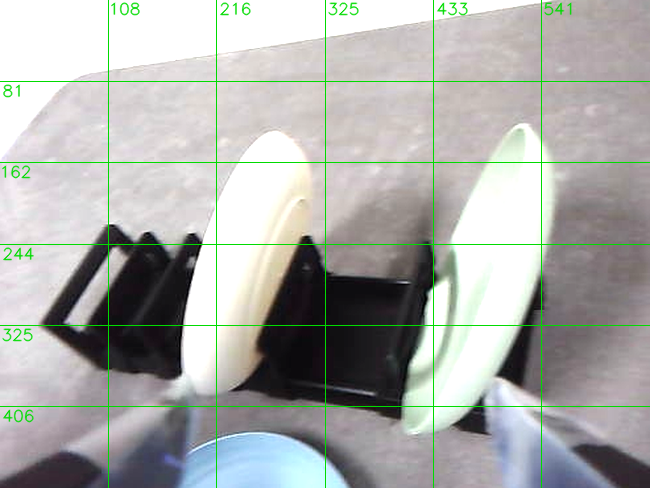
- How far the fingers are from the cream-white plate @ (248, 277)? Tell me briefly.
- Approximately 23.2 centimetres.
